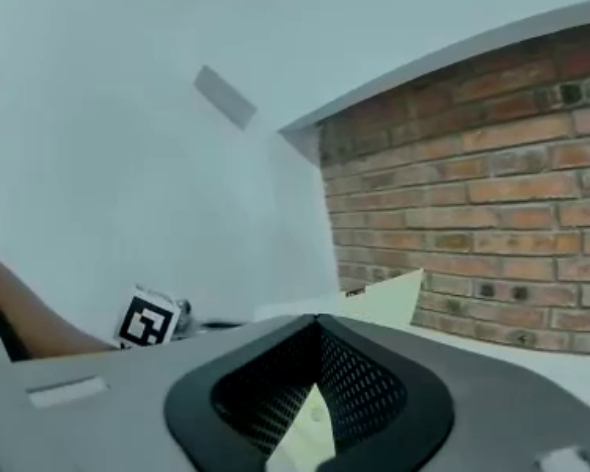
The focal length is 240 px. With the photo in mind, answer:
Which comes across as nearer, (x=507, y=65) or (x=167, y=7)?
(x=507, y=65)

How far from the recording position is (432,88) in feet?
1.462

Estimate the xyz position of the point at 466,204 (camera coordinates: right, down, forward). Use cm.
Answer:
(39.8, -6.4, 46.4)

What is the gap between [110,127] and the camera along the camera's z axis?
59.0 centimetres

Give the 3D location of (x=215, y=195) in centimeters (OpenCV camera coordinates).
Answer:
(-26.3, -13.0, 76.2)

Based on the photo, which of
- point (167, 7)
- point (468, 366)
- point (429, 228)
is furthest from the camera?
point (167, 7)

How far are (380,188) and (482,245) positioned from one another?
315 mm

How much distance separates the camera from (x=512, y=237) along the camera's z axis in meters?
0.395

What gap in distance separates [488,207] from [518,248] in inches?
4.48

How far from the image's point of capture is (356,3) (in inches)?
14.79

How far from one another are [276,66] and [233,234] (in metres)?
0.575

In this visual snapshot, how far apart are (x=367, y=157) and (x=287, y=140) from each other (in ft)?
0.934

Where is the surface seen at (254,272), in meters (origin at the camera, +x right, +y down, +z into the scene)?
(-0.140, 0.127, 0.833)

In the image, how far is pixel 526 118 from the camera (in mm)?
308

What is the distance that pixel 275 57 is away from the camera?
0.646m

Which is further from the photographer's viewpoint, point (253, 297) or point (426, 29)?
point (253, 297)

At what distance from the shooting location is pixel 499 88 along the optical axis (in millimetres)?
328

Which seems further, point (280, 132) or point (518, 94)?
point (280, 132)

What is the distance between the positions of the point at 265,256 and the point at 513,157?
717mm

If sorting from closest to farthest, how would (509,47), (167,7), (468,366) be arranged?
1. (468,366)
2. (509,47)
3. (167,7)

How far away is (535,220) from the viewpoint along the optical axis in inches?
13.66

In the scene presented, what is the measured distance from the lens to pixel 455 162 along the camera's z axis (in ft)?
1.506

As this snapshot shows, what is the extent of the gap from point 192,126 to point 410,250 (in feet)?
2.569
